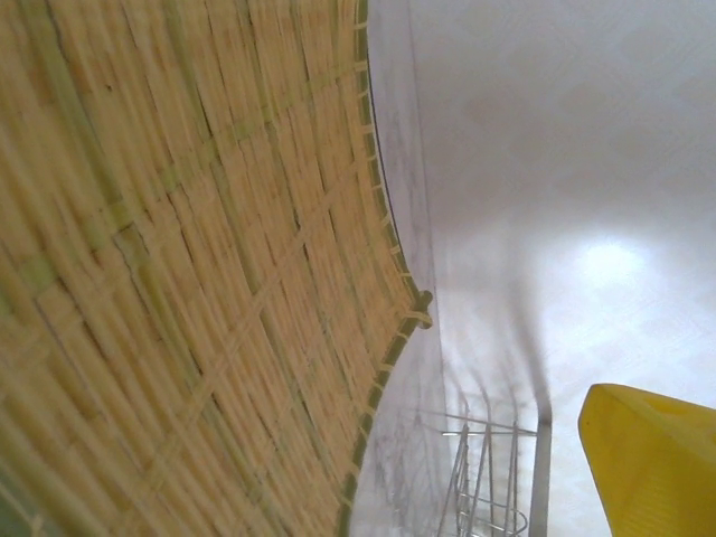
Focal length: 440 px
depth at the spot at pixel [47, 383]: 3.2 in
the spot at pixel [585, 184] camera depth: 13.2 in
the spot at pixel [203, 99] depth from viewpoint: 4.7 in
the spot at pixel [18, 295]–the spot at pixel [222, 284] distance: 2.3 in
